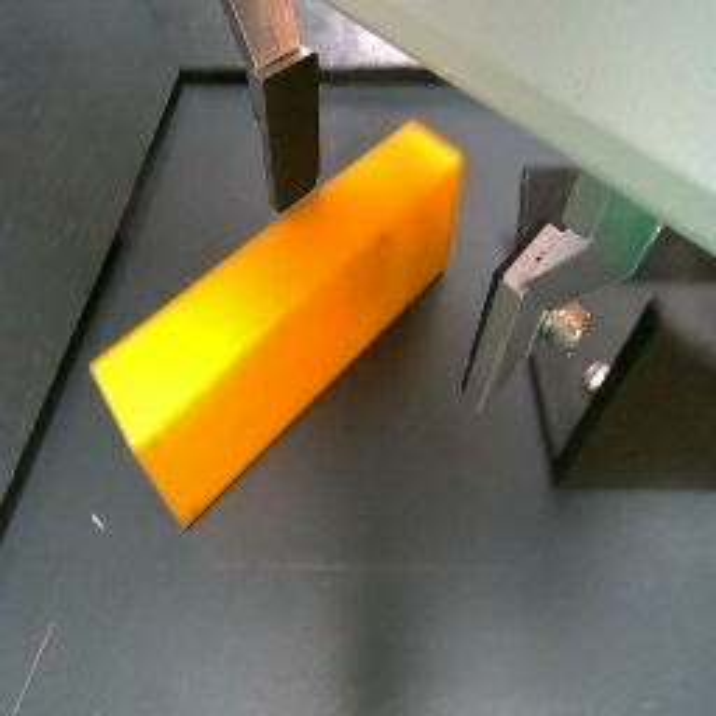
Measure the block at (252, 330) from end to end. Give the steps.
Actual span ≈ 15.1 cm
Edge pixels: (132, 452), (444, 139)
Span in the image = sqrt((444 - 132)^2 + (452 - 139)^2) = 442 px
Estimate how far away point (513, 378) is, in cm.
19.2
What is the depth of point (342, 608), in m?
0.150
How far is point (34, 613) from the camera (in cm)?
15.0
